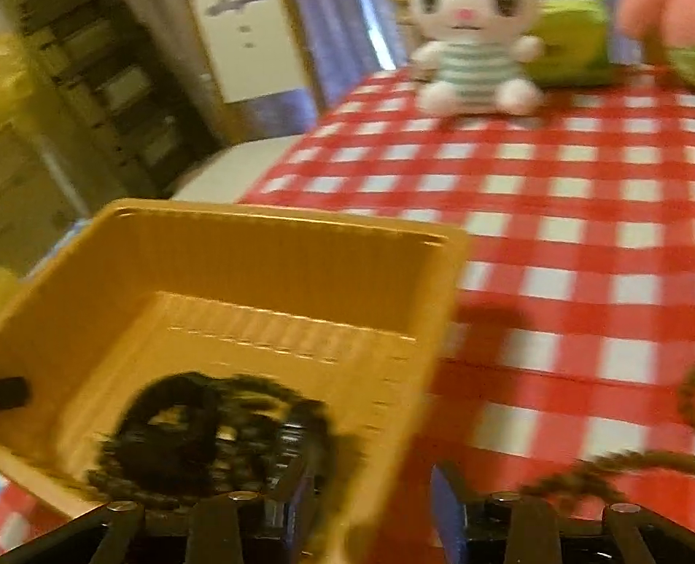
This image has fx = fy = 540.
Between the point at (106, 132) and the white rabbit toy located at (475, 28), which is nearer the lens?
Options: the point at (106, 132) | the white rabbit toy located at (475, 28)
the white rabbit toy located at (475, 28)
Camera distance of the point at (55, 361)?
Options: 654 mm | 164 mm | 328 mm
328 mm
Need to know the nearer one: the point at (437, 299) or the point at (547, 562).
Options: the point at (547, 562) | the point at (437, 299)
the point at (547, 562)
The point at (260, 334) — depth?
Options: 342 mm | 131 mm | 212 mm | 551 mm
342 mm
